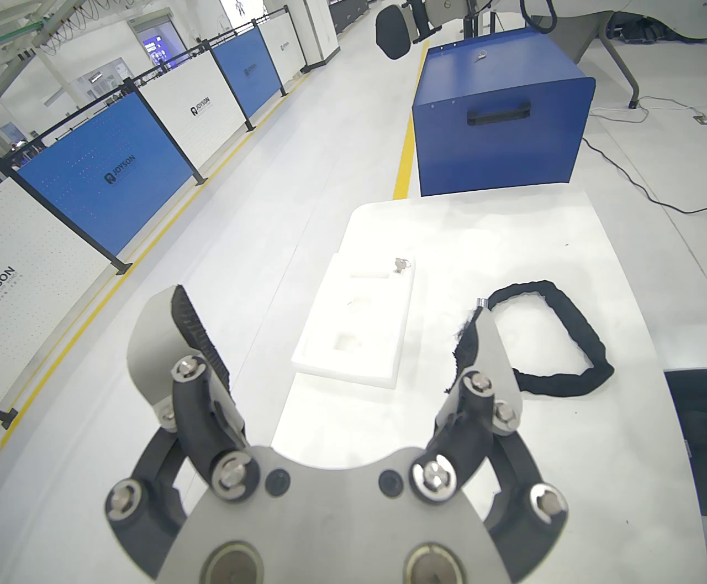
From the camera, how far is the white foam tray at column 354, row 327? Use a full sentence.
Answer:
Seen from the camera, the white foam tray at column 354, row 327 lies at a depth of 53.3 centimeters.
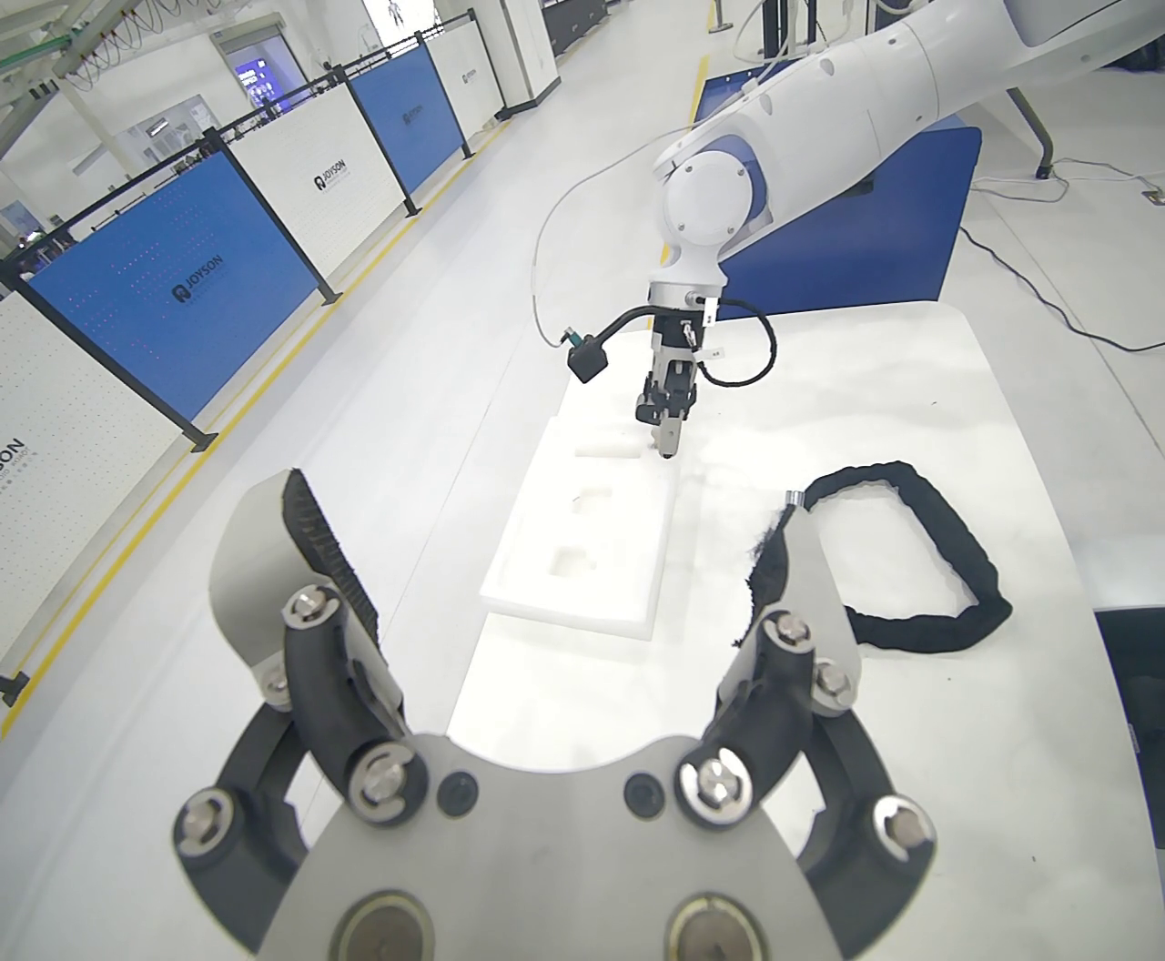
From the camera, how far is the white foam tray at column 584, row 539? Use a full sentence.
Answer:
Seen from the camera, the white foam tray at column 584, row 539 lies at a depth of 53.3 centimeters.
